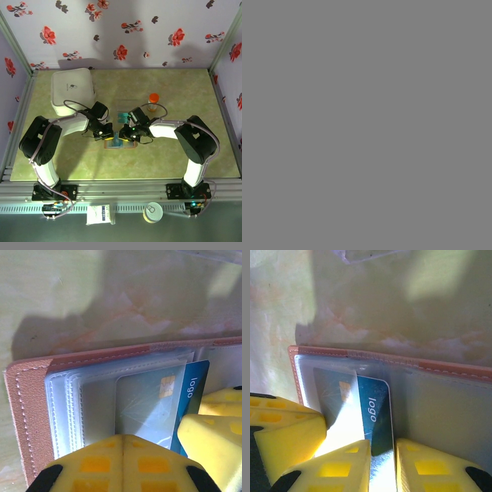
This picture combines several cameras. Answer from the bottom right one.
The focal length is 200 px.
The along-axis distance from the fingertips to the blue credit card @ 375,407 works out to 0.010 m.
